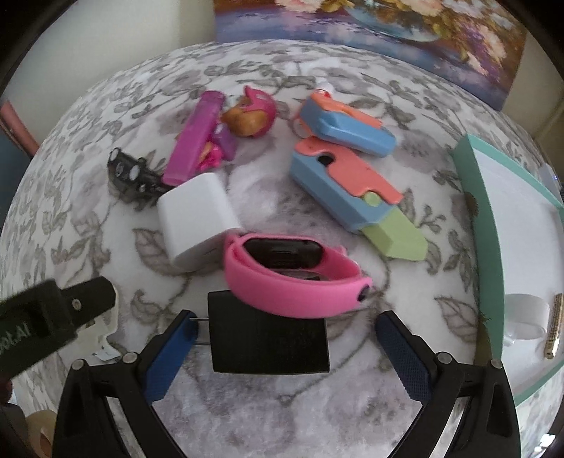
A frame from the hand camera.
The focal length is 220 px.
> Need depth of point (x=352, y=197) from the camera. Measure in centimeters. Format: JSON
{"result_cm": 11.3}
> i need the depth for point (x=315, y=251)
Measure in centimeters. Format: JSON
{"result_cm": 10.8}
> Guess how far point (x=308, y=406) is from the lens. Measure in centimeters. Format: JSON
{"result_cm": 9.4}
